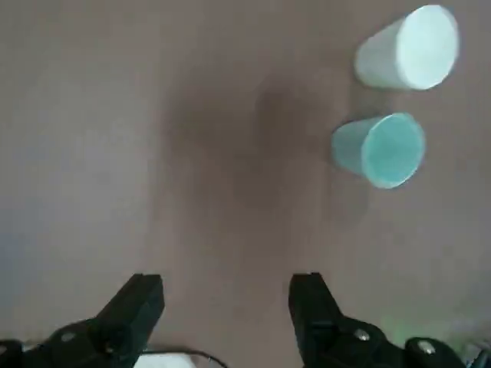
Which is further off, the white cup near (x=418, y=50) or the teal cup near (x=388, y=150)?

the teal cup

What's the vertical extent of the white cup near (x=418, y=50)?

3.4 inches

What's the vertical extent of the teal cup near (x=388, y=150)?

3.2 inches

